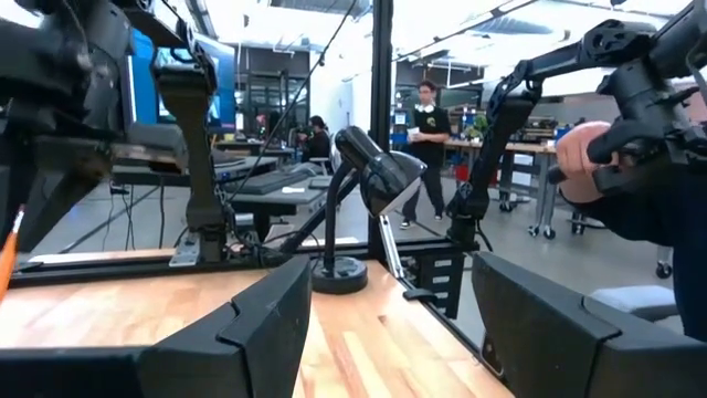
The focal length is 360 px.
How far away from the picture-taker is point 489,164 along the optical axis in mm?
774

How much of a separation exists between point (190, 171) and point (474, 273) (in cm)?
64.4

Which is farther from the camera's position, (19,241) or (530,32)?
(530,32)

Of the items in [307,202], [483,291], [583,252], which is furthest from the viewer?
[583,252]

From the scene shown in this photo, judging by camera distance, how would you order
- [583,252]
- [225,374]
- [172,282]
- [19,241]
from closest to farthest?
[225,374] → [19,241] → [172,282] → [583,252]

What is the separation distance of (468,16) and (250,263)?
4.517 meters

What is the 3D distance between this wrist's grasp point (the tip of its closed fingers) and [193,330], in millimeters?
61

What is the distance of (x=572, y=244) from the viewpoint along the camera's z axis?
3.492 m

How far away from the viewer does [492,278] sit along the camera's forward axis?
0.301ft

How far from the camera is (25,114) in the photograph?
0.790 ft

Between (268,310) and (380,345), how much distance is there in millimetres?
464

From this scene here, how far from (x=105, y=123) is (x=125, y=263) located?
56.5 cm

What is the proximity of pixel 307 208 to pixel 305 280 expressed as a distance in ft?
3.632

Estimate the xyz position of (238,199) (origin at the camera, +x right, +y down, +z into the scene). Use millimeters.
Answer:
(-393, -11, 1187)

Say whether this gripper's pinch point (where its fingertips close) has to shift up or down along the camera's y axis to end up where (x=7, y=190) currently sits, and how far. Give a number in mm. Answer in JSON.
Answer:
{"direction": "up", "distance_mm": 27}

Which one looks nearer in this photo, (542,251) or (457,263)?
(457,263)

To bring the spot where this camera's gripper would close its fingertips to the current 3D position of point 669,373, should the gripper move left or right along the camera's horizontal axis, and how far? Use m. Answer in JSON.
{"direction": "right", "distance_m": 0.031}

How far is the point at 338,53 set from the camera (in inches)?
194.94

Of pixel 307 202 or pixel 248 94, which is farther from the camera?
pixel 248 94

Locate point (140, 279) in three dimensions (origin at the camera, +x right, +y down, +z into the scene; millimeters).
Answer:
(-419, 148, 689)

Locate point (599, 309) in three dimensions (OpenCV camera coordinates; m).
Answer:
(0.047, 0.020, 0.068)

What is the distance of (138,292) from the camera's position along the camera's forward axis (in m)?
0.632

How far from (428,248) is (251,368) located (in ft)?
2.703

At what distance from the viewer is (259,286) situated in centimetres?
8.2

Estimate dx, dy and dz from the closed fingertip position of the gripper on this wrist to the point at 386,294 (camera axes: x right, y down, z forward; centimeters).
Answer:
(4.4, 14.9, 54.4)

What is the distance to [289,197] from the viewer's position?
3.956 ft

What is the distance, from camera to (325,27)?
16.985ft
